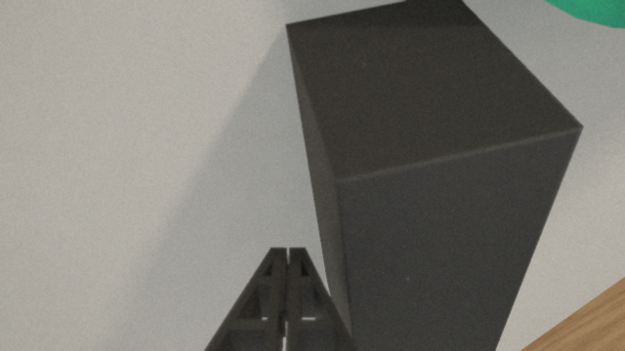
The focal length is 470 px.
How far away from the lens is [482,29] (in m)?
0.13

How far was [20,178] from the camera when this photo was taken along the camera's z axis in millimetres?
171

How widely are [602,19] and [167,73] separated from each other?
0.13 meters

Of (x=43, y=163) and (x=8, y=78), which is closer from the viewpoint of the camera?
(x=8, y=78)

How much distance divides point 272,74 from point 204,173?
5.1cm

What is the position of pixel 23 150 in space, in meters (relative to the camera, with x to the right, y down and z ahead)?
(-0.100, -0.009, 0.163)

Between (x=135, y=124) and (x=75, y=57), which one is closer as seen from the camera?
(x=75, y=57)

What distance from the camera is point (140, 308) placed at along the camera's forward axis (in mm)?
242

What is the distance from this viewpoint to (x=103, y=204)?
0.614 feet

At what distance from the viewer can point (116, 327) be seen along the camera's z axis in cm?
25.0

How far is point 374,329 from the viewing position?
5.84 inches

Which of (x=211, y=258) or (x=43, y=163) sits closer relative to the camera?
(x=43, y=163)

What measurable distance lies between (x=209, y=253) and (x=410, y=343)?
0.10m

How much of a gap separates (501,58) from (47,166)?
6.08 inches

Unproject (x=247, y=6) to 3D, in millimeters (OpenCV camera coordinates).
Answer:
(-20, -51, 143)

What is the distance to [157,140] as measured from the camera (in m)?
0.17

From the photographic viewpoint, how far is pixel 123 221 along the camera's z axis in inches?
7.72

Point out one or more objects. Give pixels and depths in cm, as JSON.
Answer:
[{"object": "block", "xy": [425, 170], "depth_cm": 10.1}]
